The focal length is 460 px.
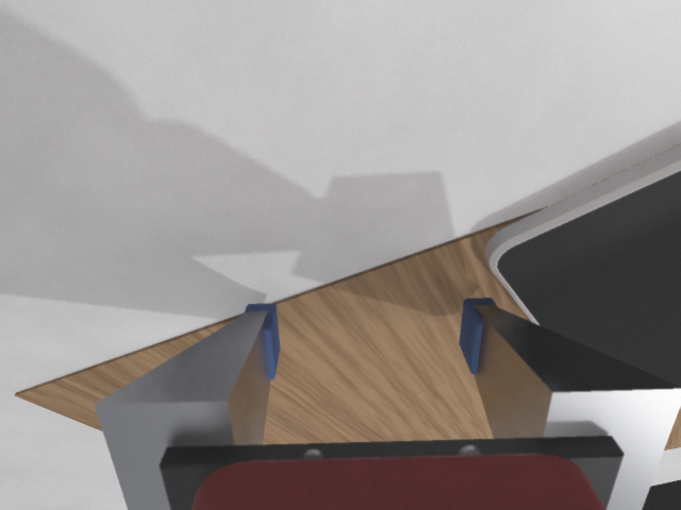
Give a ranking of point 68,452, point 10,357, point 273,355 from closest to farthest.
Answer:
point 273,355 → point 10,357 → point 68,452

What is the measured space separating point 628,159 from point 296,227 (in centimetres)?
9.6

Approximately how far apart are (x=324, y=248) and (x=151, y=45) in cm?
7.4

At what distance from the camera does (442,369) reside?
0.689ft

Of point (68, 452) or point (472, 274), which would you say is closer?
point (472, 274)

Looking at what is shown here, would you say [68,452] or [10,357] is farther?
[68,452]

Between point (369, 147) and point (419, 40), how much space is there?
0.03 meters

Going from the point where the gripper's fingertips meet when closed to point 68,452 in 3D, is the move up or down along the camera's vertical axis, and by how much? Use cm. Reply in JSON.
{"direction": "down", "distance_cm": 8.9}

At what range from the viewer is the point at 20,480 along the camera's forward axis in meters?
0.30

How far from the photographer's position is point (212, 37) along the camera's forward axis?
3.83 inches

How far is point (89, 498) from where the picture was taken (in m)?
0.33

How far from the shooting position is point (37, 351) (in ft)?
0.60

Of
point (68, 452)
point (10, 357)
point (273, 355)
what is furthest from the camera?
point (68, 452)

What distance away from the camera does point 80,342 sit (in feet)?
0.59

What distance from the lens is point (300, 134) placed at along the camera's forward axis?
11.6 centimetres

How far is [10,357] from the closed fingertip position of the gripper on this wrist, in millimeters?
148

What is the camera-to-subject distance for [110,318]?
0.17 meters

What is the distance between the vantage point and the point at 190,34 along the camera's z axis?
0.10 m

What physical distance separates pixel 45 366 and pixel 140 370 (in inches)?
1.54

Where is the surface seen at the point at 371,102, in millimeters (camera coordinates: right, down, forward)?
(8, -37, 110)

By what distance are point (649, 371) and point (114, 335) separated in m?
0.23

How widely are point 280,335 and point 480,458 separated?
0.10 m

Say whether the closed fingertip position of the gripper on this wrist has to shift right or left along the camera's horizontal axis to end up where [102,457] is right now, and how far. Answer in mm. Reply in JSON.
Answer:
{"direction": "left", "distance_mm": 153}

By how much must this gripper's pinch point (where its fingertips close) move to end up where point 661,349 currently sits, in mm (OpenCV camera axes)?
(122, 13, 23)

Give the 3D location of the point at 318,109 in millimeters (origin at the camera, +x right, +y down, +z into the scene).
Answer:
(-5, -35, 111)

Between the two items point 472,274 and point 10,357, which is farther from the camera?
point 10,357

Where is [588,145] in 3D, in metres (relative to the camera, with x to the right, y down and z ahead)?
(0.067, -0.030, 0.123)
